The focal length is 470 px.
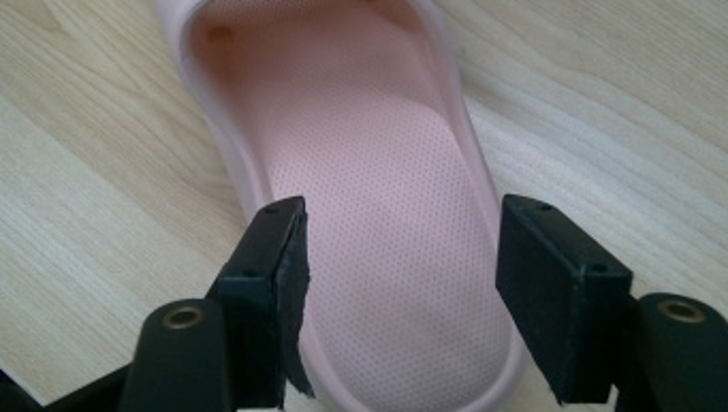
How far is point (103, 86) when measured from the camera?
8.13 inches

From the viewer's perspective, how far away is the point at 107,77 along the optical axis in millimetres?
207

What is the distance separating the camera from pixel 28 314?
0.189 metres

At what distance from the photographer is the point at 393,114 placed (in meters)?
0.173

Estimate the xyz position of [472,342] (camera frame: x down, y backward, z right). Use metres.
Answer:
(0.045, -0.154, 0.036)

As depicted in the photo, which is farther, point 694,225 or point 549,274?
point 694,225

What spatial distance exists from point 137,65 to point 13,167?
0.069 m

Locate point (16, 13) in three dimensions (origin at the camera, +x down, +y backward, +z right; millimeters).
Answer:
(-90, -214, -162)

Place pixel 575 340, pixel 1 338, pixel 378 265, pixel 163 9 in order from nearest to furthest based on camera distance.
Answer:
pixel 575 340 → pixel 163 9 → pixel 378 265 → pixel 1 338

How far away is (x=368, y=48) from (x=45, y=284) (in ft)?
0.536

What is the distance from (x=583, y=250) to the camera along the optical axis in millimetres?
77

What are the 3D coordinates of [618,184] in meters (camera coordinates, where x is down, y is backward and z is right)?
(-0.009, -0.194, 0.107)

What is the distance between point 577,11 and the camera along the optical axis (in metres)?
0.209

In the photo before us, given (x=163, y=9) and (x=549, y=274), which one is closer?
(x=549, y=274)

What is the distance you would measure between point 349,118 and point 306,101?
0.73 inches

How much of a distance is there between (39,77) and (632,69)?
0.872 ft

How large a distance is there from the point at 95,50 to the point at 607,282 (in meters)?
0.228

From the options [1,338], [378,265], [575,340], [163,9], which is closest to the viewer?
[575,340]

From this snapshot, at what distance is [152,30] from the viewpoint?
211 mm

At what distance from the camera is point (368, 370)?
153mm

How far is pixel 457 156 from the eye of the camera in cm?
16.7

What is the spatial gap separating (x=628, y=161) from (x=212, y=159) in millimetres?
178
